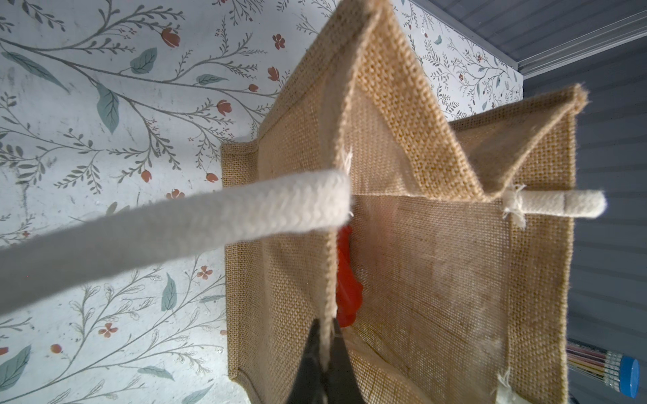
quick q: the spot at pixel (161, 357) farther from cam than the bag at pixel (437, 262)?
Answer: yes
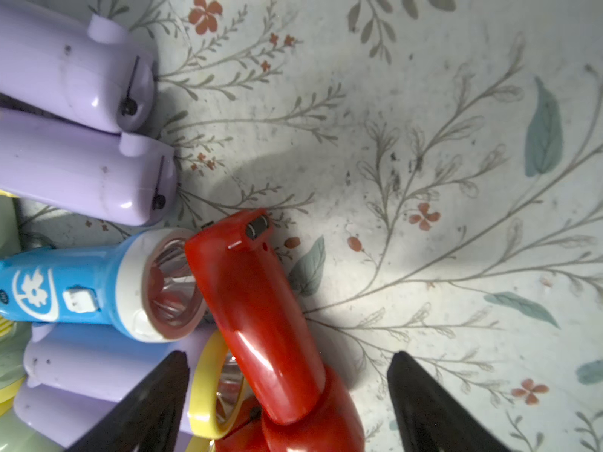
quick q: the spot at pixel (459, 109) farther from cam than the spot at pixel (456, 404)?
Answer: yes
